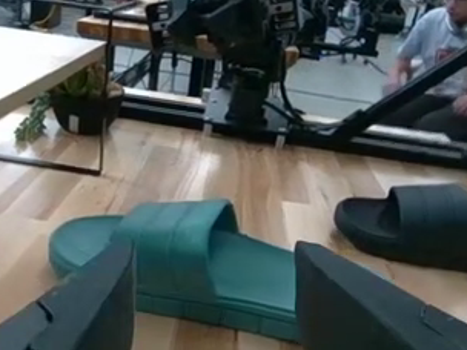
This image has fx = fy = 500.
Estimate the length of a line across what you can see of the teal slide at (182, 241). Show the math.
True size ~ 9.2 cm
Edges: (168, 315), (191, 201)
Size in pixels = sqrt((191 - 168)**2 + (315 - 201)**2) = 116 px
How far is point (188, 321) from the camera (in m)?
0.362
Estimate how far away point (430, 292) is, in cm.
43.3
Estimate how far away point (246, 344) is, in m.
0.347
